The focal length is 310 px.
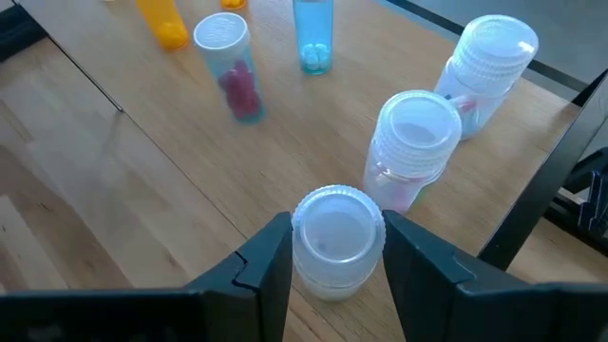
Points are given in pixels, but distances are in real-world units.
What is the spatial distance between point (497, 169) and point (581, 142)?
0.040 m

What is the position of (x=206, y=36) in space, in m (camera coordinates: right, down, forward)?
(-0.049, -0.063, 0.144)

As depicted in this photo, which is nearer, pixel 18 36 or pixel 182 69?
pixel 182 69

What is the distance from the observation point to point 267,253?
0.073 metres

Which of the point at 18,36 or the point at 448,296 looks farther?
the point at 18,36

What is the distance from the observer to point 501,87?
140mm

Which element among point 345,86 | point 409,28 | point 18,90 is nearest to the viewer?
point 345,86

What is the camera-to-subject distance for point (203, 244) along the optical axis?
31.0cm

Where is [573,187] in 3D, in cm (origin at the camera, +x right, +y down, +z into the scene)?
(27.2, 1.7, 31.4)

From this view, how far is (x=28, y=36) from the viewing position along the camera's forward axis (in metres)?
0.452

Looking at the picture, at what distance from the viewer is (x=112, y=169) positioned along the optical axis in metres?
0.355

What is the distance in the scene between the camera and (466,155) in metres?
0.178

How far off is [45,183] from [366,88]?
1.241 ft

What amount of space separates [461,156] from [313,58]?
11.0 cm

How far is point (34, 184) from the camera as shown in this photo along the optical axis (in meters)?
0.350

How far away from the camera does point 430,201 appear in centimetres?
16.7

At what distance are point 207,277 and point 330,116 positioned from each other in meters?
0.148
